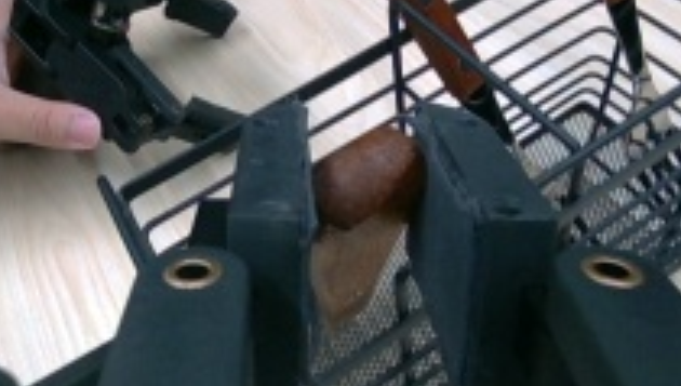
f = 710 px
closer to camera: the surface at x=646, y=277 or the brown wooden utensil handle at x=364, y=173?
the surface at x=646, y=277
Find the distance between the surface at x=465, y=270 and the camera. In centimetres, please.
8.2 cm
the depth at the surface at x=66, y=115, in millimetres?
320 mm
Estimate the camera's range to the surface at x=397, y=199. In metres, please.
0.100 m
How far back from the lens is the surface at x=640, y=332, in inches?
2.5 in
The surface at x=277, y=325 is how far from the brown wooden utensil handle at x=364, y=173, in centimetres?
2.7 cm
